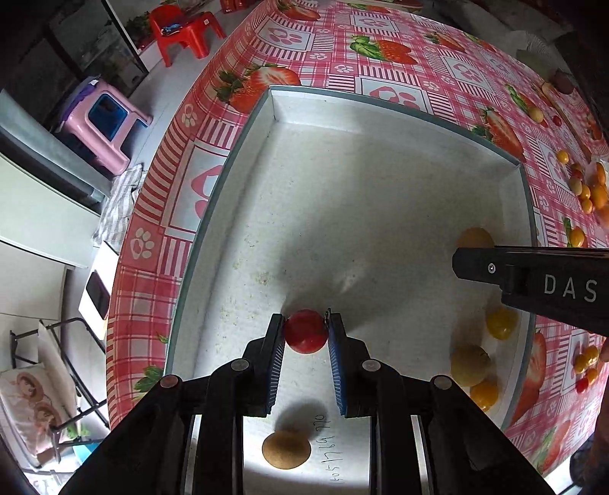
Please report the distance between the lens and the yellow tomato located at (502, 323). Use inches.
I'd estimate 4.4 in.
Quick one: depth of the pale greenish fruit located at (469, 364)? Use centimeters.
The camera is 10.1 cm from the pale greenish fruit located at (469, 364).
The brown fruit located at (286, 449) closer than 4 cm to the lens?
No.
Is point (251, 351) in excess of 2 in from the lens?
Yes.
